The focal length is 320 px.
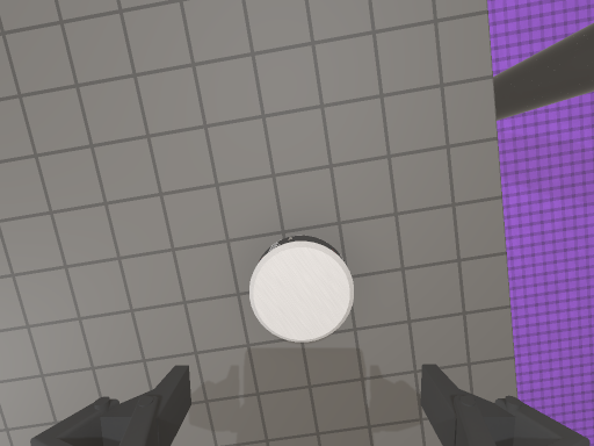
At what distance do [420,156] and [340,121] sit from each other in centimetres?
7.5

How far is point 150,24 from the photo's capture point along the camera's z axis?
0.848ft

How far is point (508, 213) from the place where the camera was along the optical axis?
1189mm

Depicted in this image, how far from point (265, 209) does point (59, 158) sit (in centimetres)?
18.3

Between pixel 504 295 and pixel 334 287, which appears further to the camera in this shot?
pixel 504 295

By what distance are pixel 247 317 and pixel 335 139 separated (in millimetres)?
178

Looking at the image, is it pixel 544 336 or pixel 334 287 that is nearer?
pixel 334 287

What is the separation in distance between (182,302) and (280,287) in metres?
0.102

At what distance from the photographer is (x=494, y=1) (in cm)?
109.2

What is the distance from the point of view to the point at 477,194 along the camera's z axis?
27.4cm

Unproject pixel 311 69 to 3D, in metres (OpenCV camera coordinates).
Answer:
(0.012, -0.127, 0.262)

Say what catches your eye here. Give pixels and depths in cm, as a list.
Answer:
- can (302, 289): 25.1 cm

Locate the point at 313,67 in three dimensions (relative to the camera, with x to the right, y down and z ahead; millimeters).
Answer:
(14, -128, 261)

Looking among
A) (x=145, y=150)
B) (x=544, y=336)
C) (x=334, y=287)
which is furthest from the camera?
(x=544, y=336)

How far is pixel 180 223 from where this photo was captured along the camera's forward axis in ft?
0.920

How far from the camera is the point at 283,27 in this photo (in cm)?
25.7

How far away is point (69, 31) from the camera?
0.853ft

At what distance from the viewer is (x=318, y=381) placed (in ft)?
0.982
